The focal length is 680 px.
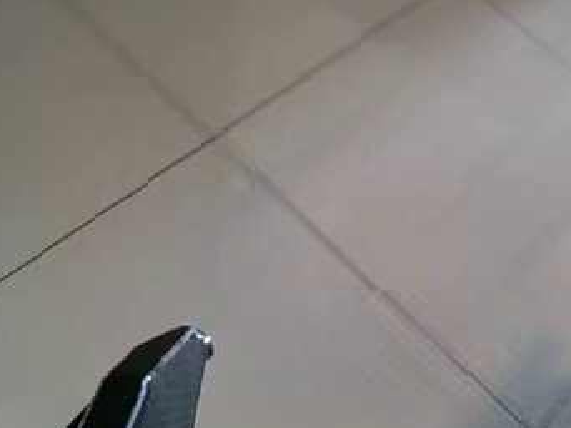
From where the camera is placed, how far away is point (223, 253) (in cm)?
88.4

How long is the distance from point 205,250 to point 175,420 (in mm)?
793

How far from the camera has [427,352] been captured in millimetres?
840

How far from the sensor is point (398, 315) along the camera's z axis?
0.861 meters

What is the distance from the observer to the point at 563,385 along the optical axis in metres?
0.828

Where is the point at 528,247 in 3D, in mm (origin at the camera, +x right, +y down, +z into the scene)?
(341, 46, 924)

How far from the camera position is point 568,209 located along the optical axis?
963mm

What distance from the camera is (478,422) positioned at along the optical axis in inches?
31.58

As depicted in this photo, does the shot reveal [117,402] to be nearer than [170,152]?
Yes

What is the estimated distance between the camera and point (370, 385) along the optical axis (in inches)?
32.09

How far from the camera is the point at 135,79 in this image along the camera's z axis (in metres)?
1.001

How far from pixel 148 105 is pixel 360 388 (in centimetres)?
48.4

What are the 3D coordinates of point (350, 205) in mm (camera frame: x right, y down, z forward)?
(90, -11, 937)

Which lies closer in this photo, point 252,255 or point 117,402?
point 117,402

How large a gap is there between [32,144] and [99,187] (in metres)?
0.106

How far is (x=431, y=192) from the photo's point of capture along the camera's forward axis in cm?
95.8

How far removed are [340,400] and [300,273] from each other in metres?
0.171

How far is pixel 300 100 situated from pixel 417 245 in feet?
0.919

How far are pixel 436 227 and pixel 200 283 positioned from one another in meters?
0.329

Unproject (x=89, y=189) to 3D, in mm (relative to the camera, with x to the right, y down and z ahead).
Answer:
(-248, -30, 909)
